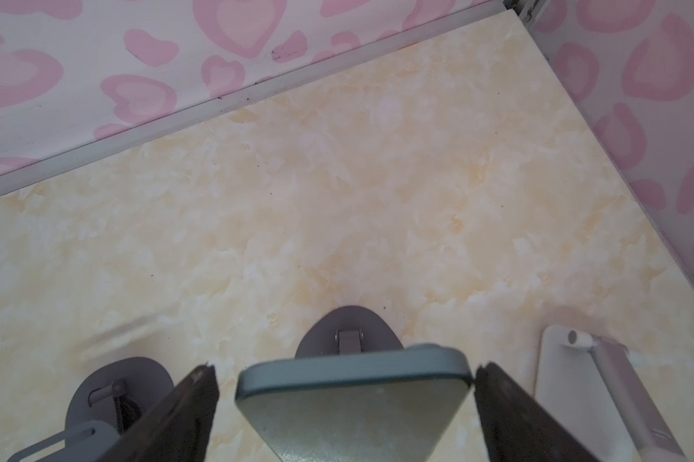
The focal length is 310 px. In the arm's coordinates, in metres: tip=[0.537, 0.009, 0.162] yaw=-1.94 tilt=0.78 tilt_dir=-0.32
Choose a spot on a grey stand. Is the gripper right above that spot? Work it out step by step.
Grey stand: pixel (350, 330)
Going straight down, the gripper lands at: (339, 383)
Gap right in the image ≈ 0.002 m
Gap up in the image ≈ 0.007 m
Image right, in the arm's axes = (cos(yaw), sin(yaw)) = (cos(-1.94), sin(-1.94)) = (-0.361, -0.933)
Image up, in the arm's axes = (-sin(yaw), cos(yaw)) = (0.933, -0.361)
Move = gap right · image right + gap up · image up = 0.002 · (-0.361, -0.933) + 0.007 · (0.933, -0.361) = (0.006, -0.004) m
Target = tip + move = (0.537, 0.009) + (0.006, -0.004) = (0.543, 0.005) m
Length of the move = √(0.006² + (-0.004)²) = 0.007 m
Lined up (within 0.02 m)? 0.007 < 0.02, so yes
